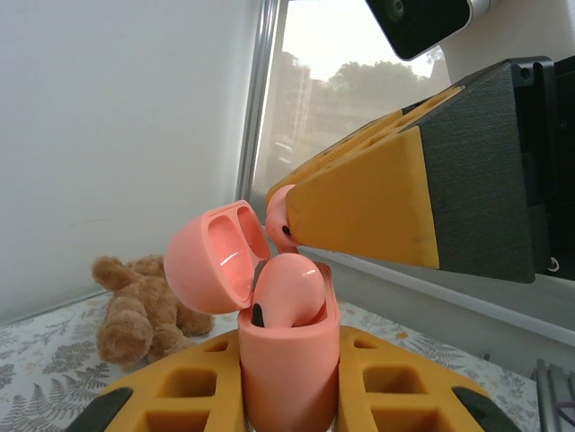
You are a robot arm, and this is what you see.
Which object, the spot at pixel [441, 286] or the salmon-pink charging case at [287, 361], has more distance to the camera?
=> That would be the spot at pixel [441, 286].
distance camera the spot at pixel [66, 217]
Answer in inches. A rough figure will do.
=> Depth: 25 in.
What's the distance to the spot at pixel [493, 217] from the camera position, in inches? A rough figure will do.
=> The camera is 4 in from the spot at pixel [493, 217].
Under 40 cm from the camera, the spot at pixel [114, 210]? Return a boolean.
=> false
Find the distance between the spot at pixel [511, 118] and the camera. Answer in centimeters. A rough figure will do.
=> 9 cm, roughly.
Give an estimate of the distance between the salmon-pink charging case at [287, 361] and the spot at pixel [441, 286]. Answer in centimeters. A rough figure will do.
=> About 81 cm apart.
